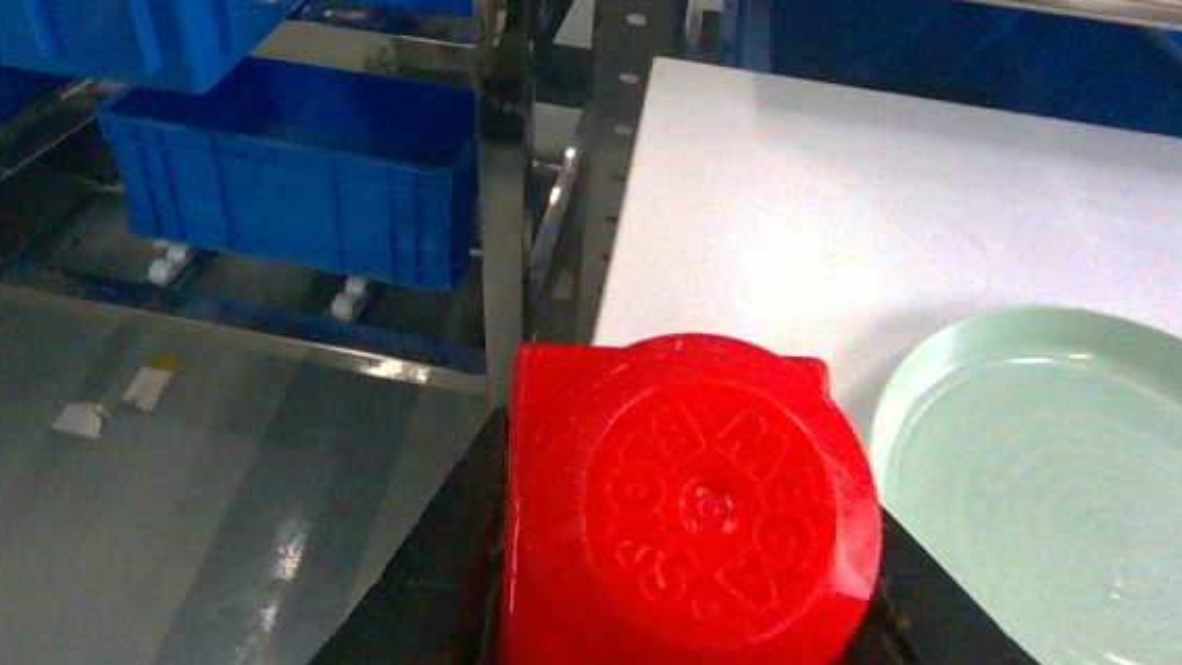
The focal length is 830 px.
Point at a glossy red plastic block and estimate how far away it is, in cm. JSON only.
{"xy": [693, 515], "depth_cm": 6.6}
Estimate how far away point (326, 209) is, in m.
0.92
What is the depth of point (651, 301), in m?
0.36
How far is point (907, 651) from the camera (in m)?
0.07
